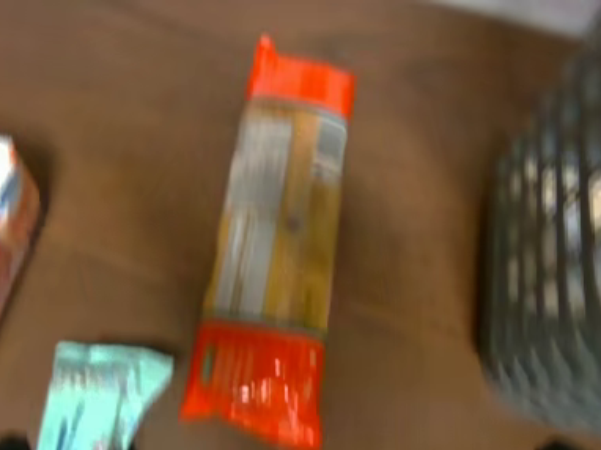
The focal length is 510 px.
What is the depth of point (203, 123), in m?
0.426
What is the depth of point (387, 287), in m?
0.394
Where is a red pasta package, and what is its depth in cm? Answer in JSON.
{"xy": [263, 331], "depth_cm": 33.6}
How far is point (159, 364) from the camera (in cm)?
31.4
